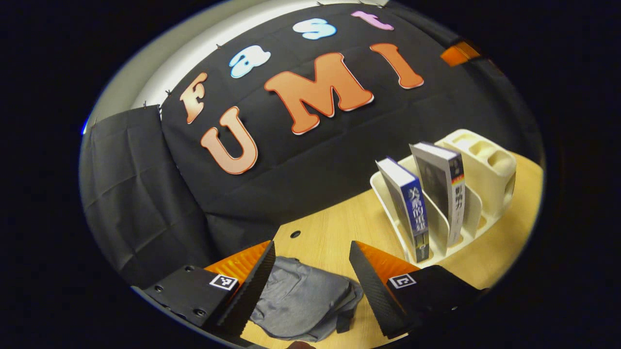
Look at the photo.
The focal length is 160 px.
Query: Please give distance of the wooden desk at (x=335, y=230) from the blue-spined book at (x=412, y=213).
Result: About 16.4 inches, straight-line.
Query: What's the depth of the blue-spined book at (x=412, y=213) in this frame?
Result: 7.9 inches from the camera.
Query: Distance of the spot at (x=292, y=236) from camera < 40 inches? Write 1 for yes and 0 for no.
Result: 1
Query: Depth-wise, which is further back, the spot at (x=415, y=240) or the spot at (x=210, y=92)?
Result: The spot at (x=210, y=92) sits farther back.
